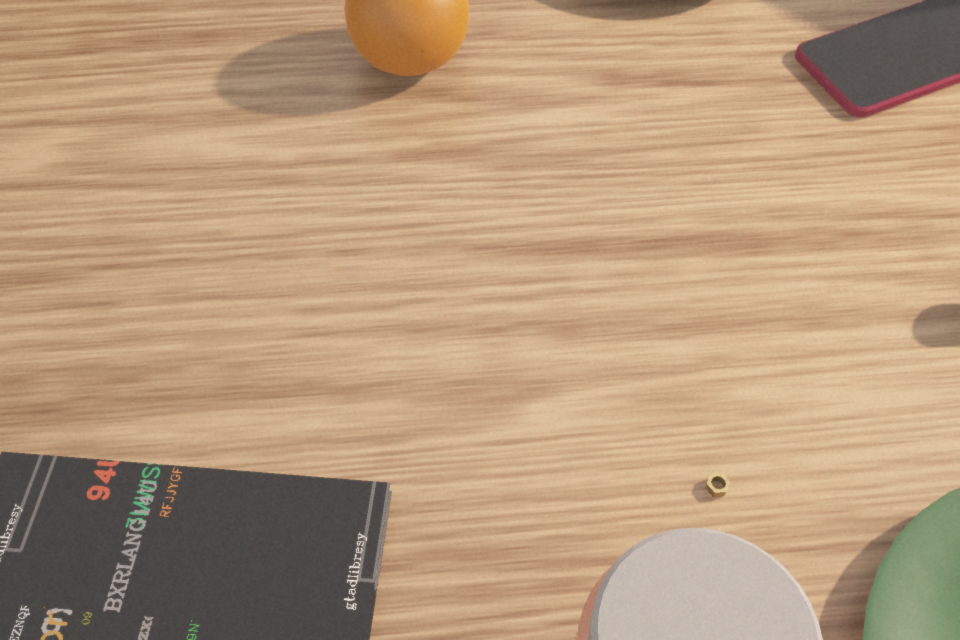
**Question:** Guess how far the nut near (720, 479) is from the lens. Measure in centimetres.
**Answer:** 47cm

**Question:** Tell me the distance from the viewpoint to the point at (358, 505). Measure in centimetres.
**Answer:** 45cm

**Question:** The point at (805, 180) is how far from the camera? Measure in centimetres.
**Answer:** 58cm

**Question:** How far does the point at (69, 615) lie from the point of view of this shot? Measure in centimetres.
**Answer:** 42cm

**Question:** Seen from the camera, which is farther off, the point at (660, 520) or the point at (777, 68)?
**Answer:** the point at (777, 68)

